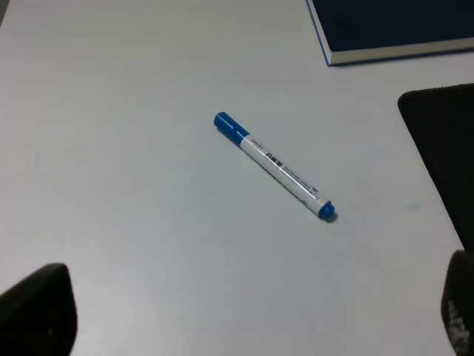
Pushed sideways the short way to the frame's border, which border does the notebook hit, left or right? -> right
Right or left: which direction should I push the notebook to widen its gap from the photo's centre line? -> right
